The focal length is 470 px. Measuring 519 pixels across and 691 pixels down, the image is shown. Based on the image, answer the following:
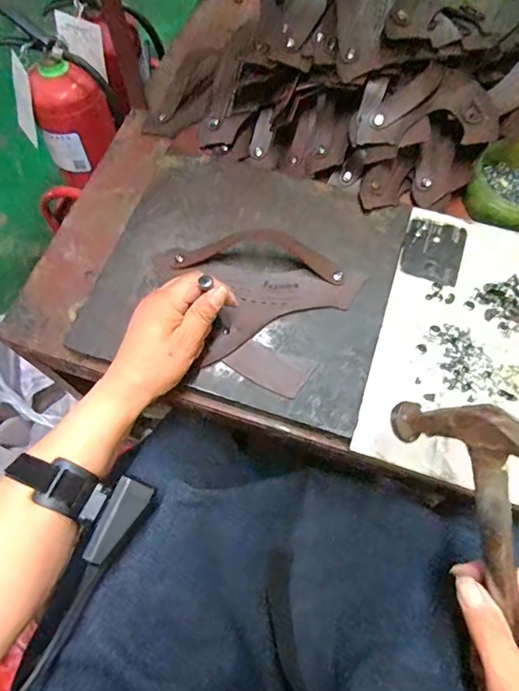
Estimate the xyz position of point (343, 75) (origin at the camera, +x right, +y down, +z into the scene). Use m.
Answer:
(0.091, -0.292, 0.506)

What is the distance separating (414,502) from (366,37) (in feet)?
1.638

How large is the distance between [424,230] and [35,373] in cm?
65.9

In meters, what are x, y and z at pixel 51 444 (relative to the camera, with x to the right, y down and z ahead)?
(-0.162, 0.077, 0.365)

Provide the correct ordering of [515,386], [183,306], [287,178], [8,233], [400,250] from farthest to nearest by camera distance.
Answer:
[8,233], [287,178], [400,250], [515,386], [183,306]

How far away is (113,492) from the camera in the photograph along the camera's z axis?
37.2 centimetres

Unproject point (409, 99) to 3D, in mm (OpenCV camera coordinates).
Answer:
(162, -267, 507)

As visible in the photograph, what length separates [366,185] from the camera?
529mm

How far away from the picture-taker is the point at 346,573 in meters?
0.481

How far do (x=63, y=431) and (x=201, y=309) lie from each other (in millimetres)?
148

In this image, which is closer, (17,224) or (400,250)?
(400,250)

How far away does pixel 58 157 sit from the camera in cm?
83.0

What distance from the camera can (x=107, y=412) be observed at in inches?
14.98

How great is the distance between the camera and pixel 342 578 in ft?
1.577

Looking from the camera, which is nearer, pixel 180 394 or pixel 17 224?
pixel 180 394

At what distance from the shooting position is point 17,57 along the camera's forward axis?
74.0cm

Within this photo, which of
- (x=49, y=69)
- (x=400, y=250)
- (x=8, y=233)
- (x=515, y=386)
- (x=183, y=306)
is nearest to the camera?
(x=183, y=306)

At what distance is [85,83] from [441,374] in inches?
29.47

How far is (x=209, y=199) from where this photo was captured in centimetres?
55.4

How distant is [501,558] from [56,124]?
88.1 centimetres

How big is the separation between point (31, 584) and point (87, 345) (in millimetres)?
235

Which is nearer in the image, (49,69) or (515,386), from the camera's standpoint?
(515,386)

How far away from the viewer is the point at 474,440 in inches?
11.42
